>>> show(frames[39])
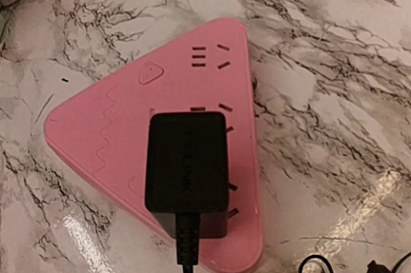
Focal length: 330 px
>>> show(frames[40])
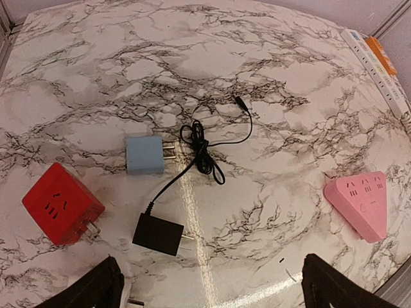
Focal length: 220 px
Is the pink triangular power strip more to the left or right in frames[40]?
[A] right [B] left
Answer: [A] right
